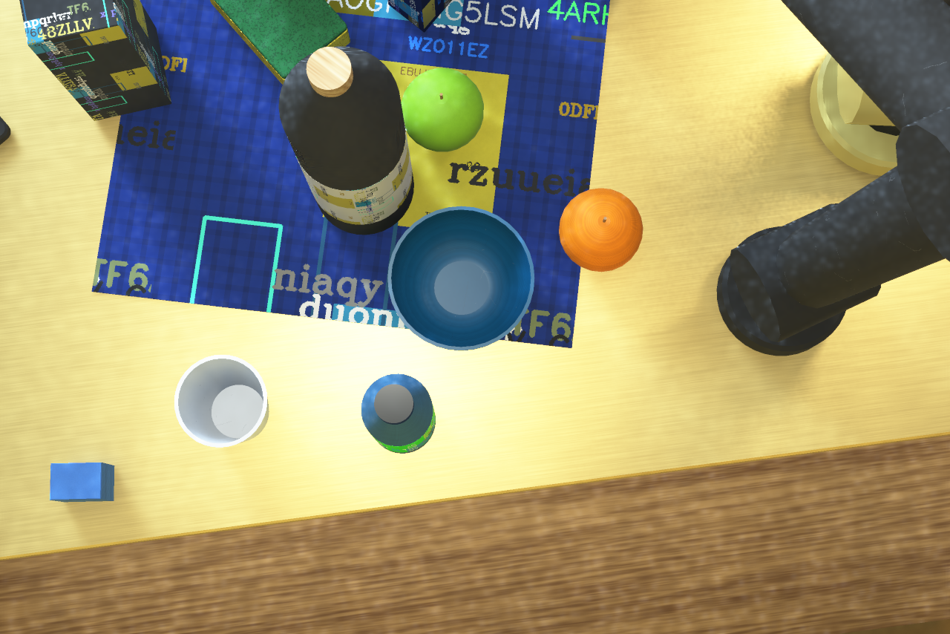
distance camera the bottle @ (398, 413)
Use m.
I'd estimate 1.10 m.
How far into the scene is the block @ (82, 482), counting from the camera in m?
1.19 m from the camera.
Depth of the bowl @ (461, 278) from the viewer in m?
Its depth is about 1.25 m.
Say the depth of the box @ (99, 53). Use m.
I'd say 1.13 m.
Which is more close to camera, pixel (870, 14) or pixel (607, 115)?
Closer: pixel (870, 14)
